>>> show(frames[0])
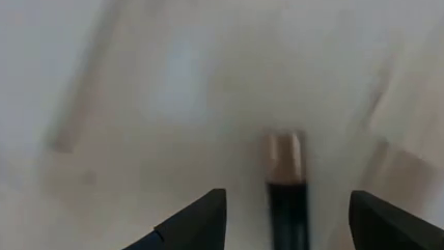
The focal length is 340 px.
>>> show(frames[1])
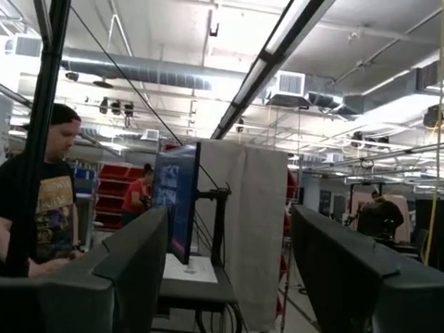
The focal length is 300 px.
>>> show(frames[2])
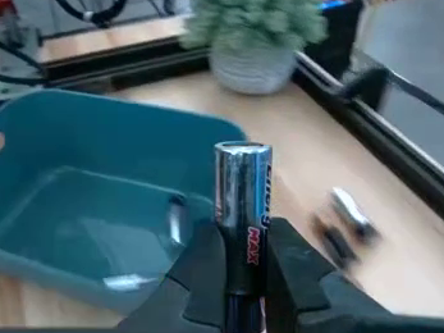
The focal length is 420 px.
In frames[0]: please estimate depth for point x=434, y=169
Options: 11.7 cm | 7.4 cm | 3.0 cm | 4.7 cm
11.7 cm
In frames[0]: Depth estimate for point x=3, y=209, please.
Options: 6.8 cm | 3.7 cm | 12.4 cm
12.4 cm
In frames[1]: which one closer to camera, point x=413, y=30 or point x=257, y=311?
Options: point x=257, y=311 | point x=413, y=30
point x=257, y=311
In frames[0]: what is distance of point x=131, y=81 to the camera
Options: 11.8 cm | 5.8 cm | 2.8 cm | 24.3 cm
11.8 cm
